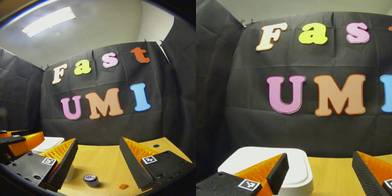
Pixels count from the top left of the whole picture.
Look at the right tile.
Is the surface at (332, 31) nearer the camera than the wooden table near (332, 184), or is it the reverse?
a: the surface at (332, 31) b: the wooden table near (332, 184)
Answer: b
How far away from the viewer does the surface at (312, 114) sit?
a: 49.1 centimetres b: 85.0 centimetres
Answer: b
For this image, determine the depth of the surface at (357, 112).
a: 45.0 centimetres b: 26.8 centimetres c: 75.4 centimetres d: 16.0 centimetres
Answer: c
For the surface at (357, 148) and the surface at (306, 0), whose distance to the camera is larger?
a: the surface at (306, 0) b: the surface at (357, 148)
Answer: a
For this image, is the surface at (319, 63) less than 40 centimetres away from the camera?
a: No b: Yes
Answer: a
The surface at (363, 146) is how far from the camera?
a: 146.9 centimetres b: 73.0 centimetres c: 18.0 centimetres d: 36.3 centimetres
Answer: b
